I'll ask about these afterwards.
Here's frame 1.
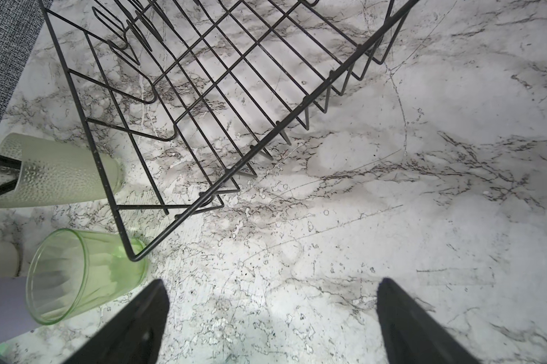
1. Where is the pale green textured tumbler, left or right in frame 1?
left
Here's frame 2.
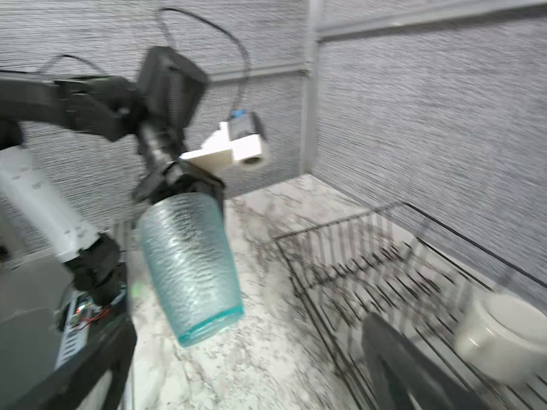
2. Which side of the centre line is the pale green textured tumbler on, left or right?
left
